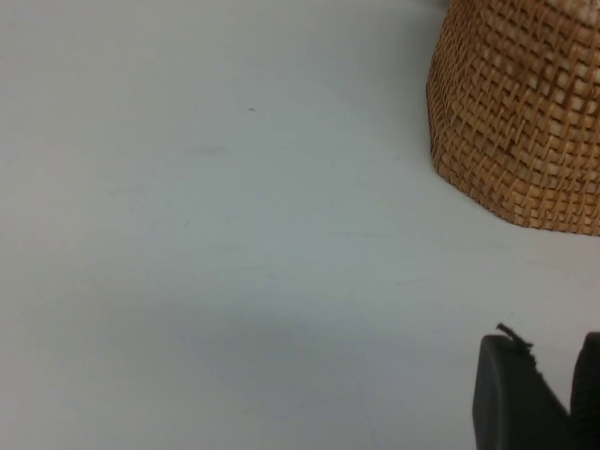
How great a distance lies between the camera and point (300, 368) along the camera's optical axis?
22.0cm

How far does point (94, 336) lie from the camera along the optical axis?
0.726ft

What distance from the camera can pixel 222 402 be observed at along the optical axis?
0.21 m

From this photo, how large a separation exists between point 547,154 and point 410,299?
9.6cm

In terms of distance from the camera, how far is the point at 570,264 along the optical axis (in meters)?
0.28

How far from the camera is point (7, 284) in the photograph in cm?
23.4

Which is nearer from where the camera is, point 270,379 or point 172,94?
point 270,379

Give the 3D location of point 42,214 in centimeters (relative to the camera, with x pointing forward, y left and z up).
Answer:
(26.4, 11.6, 0.5)

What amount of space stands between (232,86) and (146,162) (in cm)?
9.1

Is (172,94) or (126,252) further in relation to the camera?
(172,94)

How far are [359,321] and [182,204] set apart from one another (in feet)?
0.34

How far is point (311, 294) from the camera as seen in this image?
0.811 feet

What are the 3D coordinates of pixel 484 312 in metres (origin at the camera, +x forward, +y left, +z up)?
(0.250, -0.083, -0.039)

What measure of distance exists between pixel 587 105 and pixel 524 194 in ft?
0.17

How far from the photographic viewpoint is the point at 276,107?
1.146 feet

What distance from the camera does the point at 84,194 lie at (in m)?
0.28

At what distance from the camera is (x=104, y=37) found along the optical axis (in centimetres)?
38.3

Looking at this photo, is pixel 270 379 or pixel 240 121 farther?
pixel 240 121

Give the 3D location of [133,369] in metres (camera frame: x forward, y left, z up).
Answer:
(0.213, 0.062, -0.054)

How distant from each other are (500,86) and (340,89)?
128mm

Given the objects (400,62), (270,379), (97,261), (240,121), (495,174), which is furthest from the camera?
(400,62)

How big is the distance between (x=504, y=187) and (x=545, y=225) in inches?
1.25

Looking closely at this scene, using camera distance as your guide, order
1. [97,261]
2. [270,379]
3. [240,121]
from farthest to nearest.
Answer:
[240,121]
[97,261]
[270,379]
